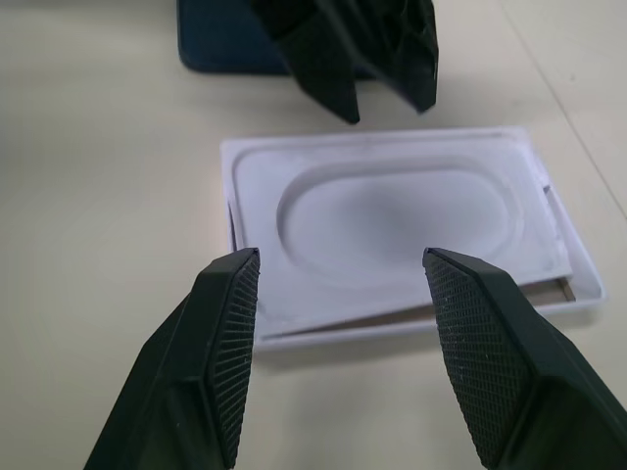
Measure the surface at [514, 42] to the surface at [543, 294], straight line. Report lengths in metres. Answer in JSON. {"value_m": 0.223}
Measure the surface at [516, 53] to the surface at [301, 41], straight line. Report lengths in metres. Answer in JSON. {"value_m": 0.250}
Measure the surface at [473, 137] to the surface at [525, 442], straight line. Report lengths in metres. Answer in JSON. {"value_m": 0.211}
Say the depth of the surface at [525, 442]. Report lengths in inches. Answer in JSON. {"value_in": 2.4}
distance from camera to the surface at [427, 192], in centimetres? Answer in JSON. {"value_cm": 21.0}
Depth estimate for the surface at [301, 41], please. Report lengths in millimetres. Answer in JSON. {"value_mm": 130}
